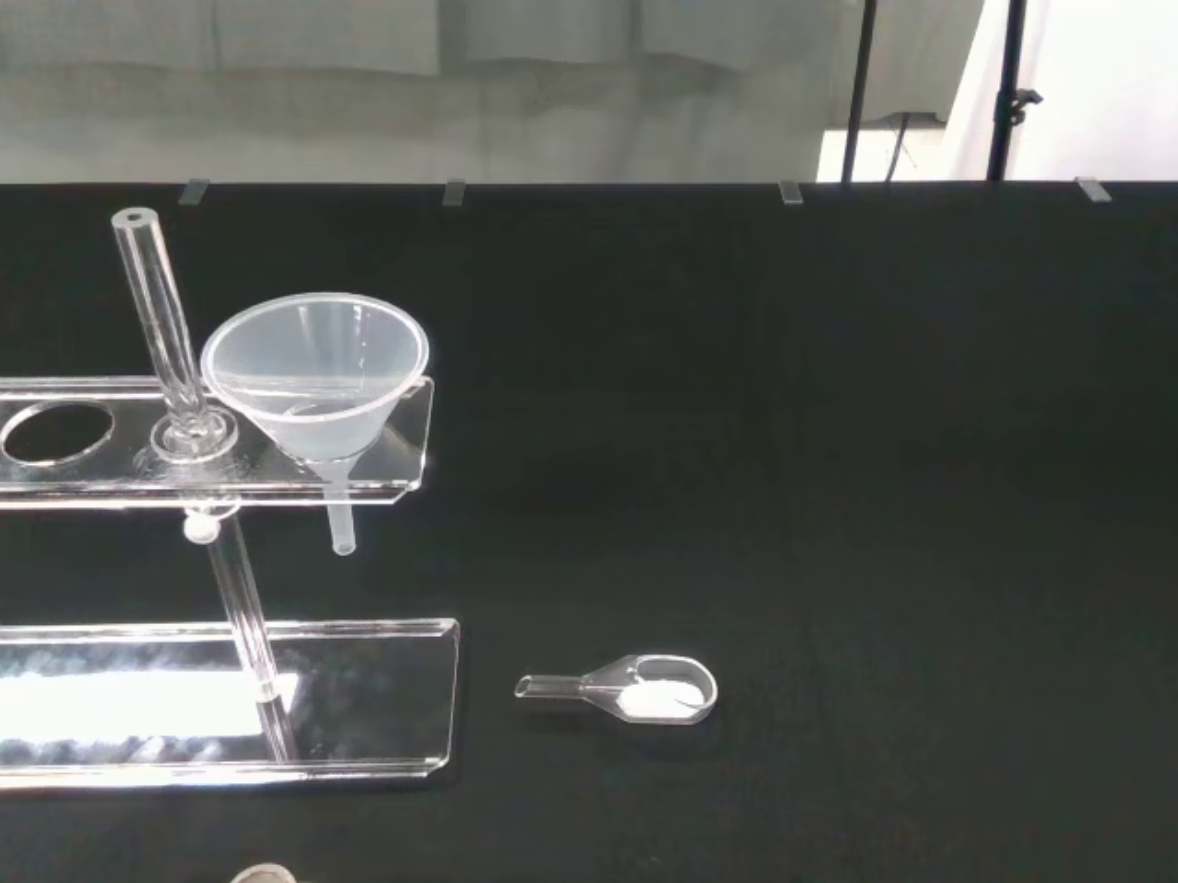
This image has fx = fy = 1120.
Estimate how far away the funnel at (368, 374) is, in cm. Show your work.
True size ~ 7.5 cm
Edges: (277, 446), (423, 331)
Apparent size = sqrt((423 - 277)**2 + (446 - 331)**2) = 186 px
Distance from the camera = focal length * true size / apparent size = 1120 * 7.5 / 186 = 45.2 cm
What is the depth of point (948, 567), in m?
0.681
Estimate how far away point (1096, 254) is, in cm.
96.6
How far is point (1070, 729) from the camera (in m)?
0.594
